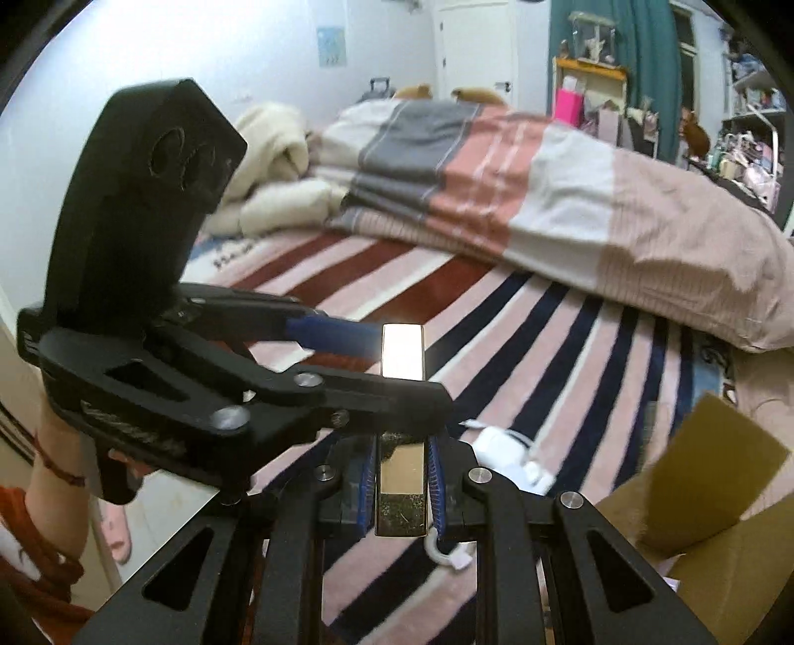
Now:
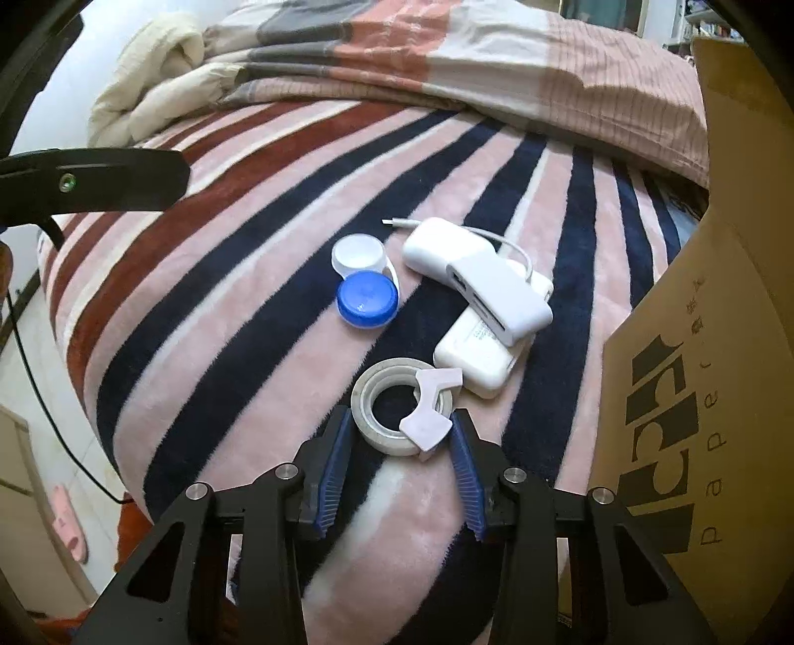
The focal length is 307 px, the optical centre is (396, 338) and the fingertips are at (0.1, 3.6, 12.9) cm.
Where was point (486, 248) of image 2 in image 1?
[520, 453]
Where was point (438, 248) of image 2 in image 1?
[493, 456]
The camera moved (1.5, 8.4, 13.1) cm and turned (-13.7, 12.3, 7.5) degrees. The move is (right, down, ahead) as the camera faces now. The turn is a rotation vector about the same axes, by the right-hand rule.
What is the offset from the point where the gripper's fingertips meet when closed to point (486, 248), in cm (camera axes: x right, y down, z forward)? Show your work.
Same point in image 1: (520, 453)
Lens distortion: too large to triangulate
Estimated depth ≈ 16.9 cm
Right of the camera ≈ 5.3 cm
Down from the camera ≈ -5.3 cm
Offset = (right, down, depth) − fingertips = (5.3, -5.3, 16.9) − (0.1, 3.6, 12.9) = (5.2, -8.9, 4.0) cm
If I closed now, would that point be between the fingertips? no
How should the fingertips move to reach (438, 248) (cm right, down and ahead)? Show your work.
Same point in image 1: (493, 456)
Lens distortion: too large to triangulate
Estimated depth ≈ 16.5 cm
Right of the camera ≈ 2.4 cm
Down from the camera ≈ -5.0 cm
Offset = (right, down, depth) − fingertips = (2.4, -5.0, 16.5) − (0.1, 3.6, 12.9) = (2.3, -8.6, 3.6) cm
If I closed now, would that point be between the fingertips? no
